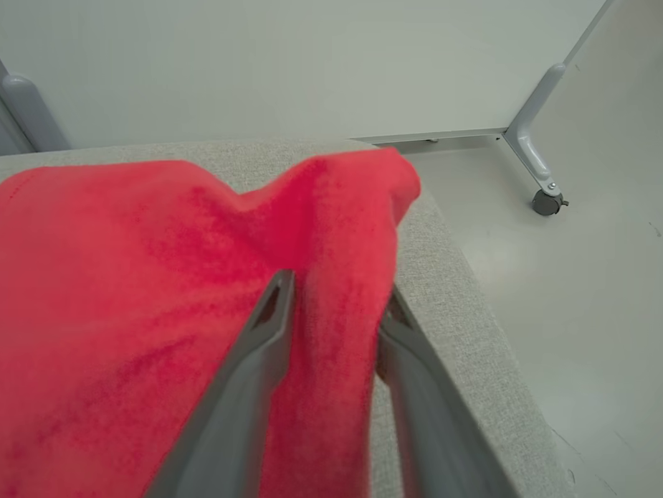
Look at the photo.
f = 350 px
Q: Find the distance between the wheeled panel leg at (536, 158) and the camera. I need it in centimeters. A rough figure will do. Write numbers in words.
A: seventy-eight centimetres
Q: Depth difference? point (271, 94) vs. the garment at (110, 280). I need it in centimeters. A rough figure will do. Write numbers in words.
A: forty centimetres
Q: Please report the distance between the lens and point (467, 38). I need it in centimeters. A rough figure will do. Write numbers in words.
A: fifty-seven centimetres
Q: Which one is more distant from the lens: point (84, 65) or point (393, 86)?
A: point (393, 86)
